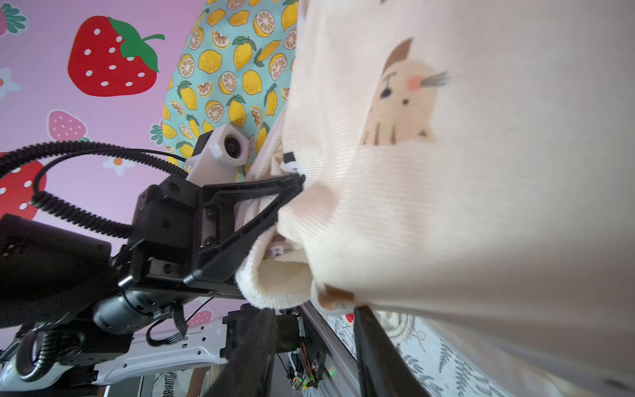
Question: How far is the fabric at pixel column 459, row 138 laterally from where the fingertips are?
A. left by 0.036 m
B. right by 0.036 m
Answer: B

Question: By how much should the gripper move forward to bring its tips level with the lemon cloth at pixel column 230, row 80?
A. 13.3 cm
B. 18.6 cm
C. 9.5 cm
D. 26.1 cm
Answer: D

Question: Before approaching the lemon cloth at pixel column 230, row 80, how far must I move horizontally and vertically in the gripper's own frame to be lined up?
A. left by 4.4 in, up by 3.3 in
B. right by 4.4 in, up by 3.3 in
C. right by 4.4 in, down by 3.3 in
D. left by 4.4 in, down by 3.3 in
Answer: A

